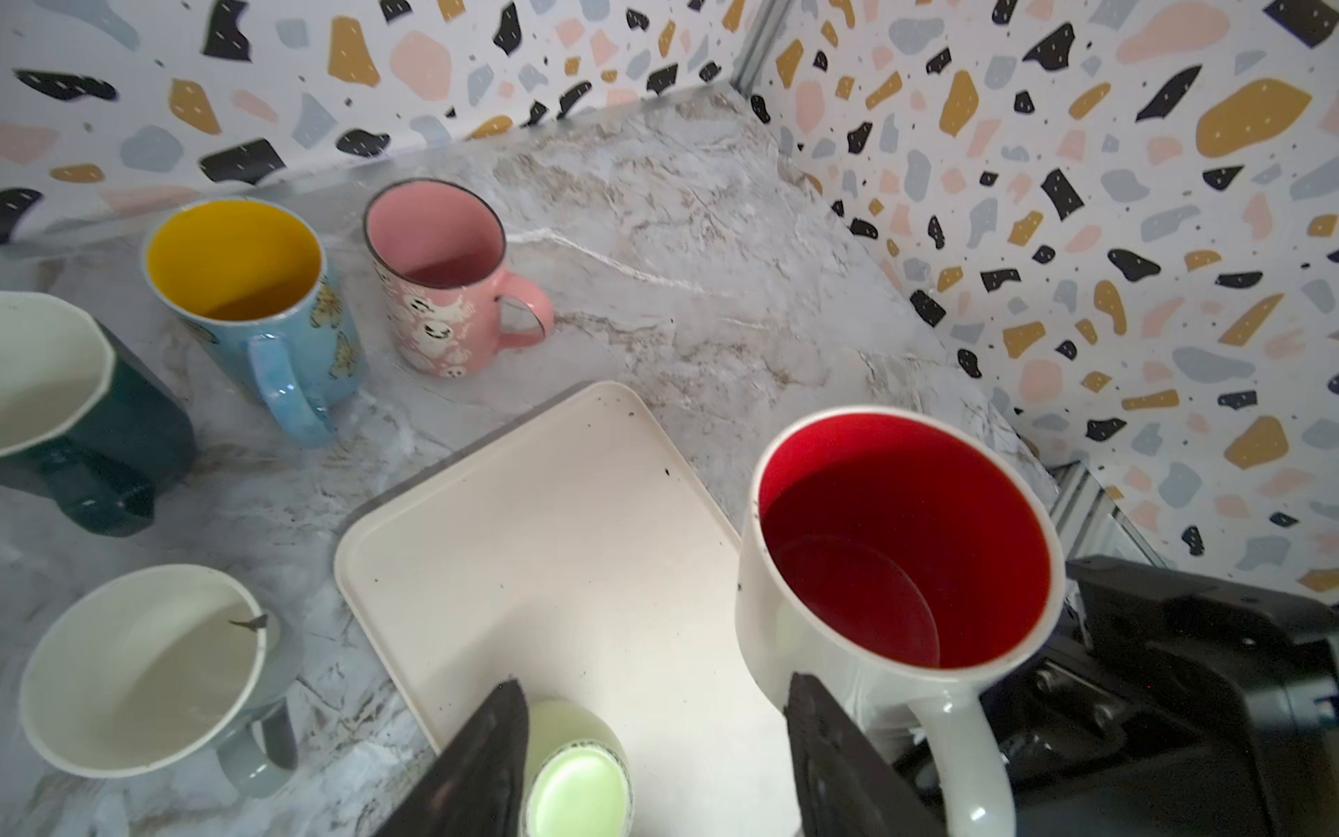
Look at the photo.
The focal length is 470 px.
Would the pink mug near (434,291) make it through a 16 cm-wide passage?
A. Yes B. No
A

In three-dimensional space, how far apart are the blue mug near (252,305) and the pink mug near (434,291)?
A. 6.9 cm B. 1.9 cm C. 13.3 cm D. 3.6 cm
C

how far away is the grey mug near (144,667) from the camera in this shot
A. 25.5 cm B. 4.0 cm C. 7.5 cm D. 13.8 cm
A

